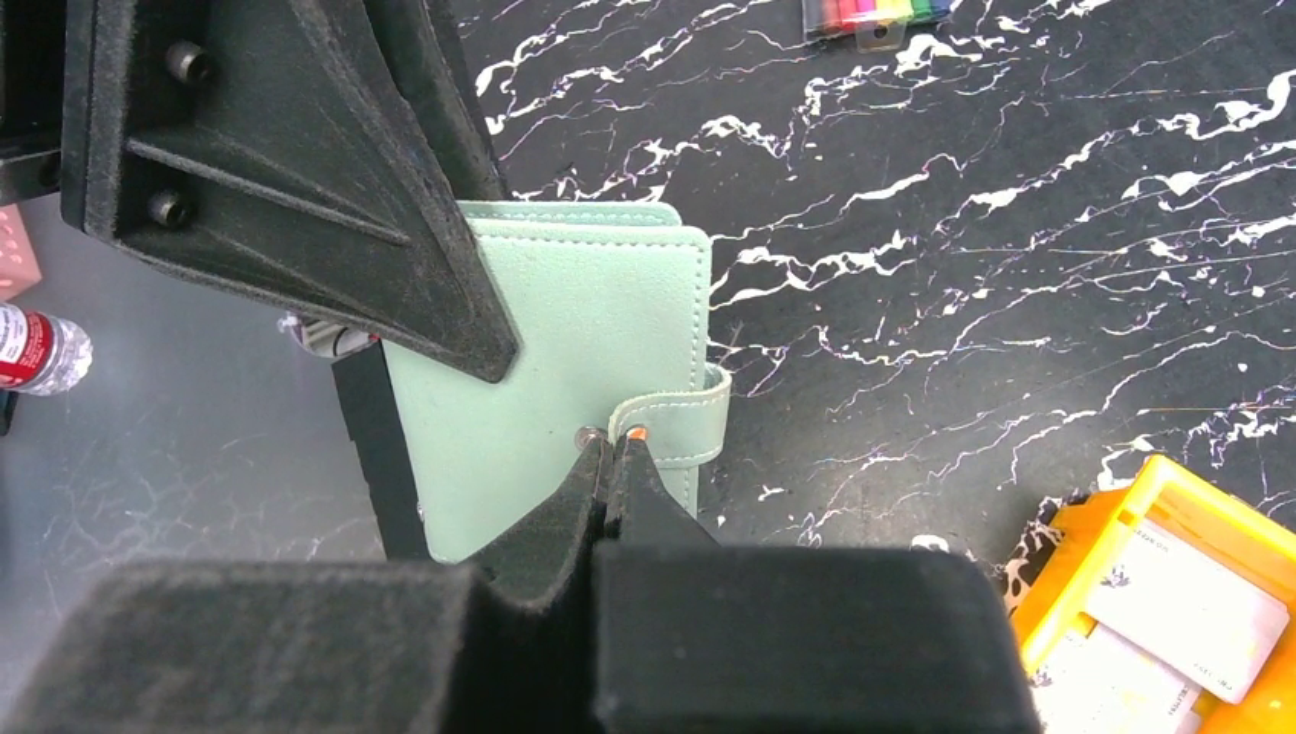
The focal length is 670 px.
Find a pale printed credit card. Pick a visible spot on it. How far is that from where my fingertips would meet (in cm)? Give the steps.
Where the fingertips would meet: at (614, 452), depth ≈ 14.9 cm
Pale printed credit card: at (1172, 600), depth ≈ 33.7 cm
Forward = object depth − fingertip depth = 33.7 − 14.9 = 18.8 cm
Right of the fingertips ≈ 27.7 cm
Down from the fingertips ≈ 9.9 cm
Total distance = √(forward² + right² + down²) = √(18.8² + 27.7² + 9.9²) = 34.9 cm
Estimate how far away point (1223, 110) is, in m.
0.421
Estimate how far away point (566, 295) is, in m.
0.143
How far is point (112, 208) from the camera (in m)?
0.119
